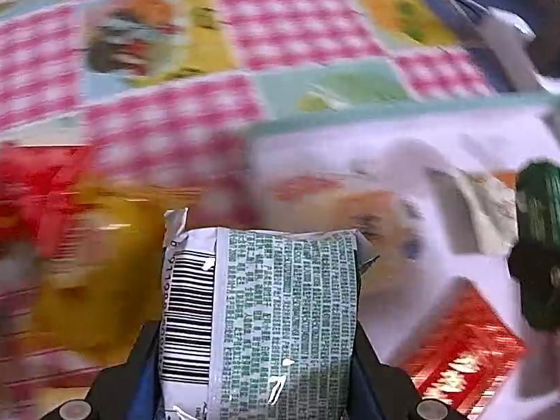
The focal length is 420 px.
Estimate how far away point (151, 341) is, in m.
0.101
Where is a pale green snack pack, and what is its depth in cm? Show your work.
Pixel: (259, 311)
Edge pixels: (160, 334), (352, 345)
Span in the image = √((352 - 160)² + (345 - 334)²) = 192 px
Actual span ≈ 4.7 cm
Distance = focal length · actual span / span in the image = 420 · 4.7 / 192 = 10.3 cm
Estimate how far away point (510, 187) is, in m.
0.241
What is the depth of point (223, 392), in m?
0.093
